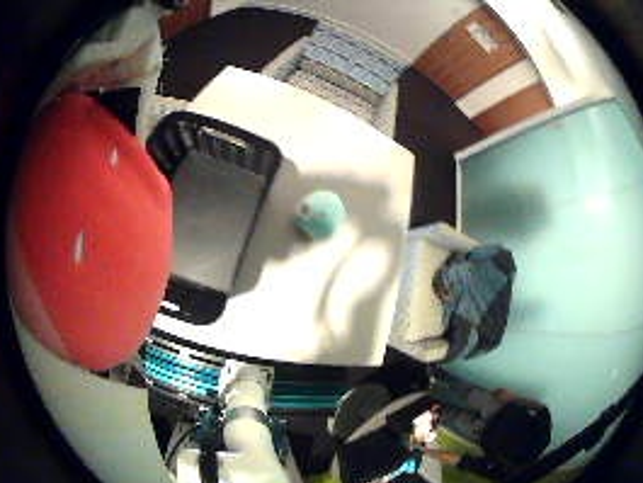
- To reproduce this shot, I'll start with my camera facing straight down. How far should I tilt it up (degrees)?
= 21
